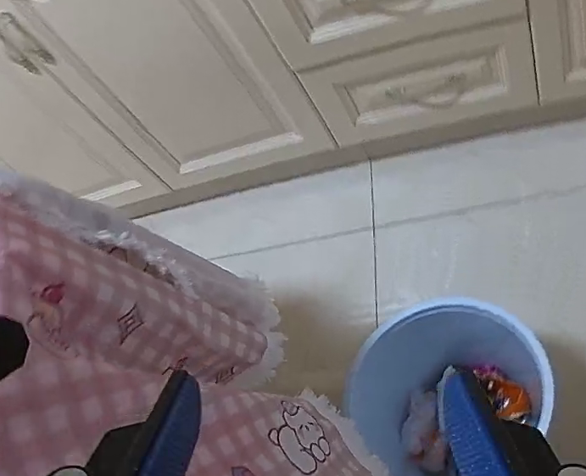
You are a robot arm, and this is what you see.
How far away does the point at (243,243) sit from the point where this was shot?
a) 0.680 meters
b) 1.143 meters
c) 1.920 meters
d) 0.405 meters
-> b
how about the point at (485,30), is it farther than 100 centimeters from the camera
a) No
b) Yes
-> a
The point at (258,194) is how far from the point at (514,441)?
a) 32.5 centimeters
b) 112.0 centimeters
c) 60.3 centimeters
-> b
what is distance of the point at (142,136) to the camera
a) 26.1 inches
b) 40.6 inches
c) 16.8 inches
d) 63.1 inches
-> b
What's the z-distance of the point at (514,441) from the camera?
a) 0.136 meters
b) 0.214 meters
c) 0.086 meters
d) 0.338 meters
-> c
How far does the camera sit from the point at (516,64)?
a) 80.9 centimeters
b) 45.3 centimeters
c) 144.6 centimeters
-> a
